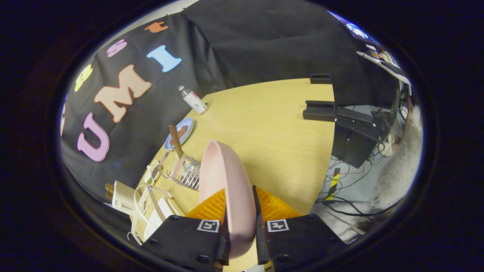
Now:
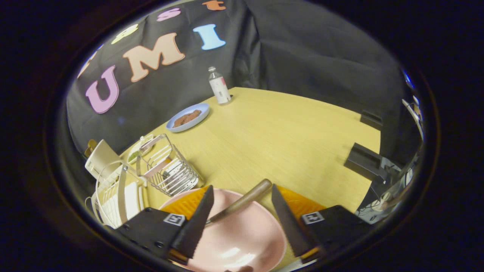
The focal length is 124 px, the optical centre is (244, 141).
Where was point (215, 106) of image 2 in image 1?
[197, 117]
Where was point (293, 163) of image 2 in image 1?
[269, 133]
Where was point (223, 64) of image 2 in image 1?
[188, 78]
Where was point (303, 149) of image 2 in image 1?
[273, 121]
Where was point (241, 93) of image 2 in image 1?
[213, 98]
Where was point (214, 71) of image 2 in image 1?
[183, 89]
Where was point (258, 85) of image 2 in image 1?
[225, 86]
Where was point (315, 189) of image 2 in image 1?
[291, 143]
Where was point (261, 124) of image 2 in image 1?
[238, 116]
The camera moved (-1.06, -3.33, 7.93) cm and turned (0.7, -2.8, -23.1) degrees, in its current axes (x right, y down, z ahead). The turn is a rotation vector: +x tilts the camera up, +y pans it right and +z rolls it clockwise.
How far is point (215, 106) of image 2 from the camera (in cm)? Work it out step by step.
Same point in image 1: (197, 117)
Lens distortion: too large to triangulate
Depth ≈ 58.3 cm
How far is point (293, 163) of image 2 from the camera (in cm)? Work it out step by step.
Same point in image 1: (269, 133)
Lens distortion: too large to triangulate
Depth ≈ 19.3 cm
